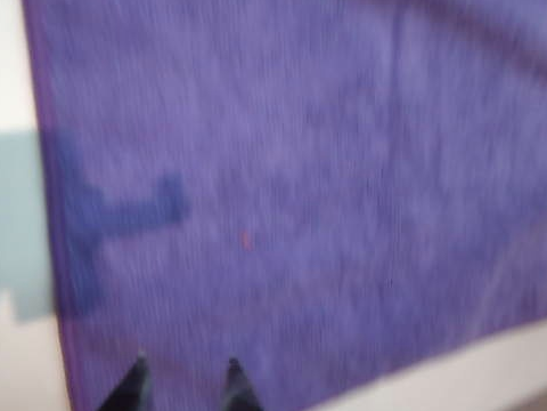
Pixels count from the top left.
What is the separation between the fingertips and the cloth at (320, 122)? About 0.137 metres
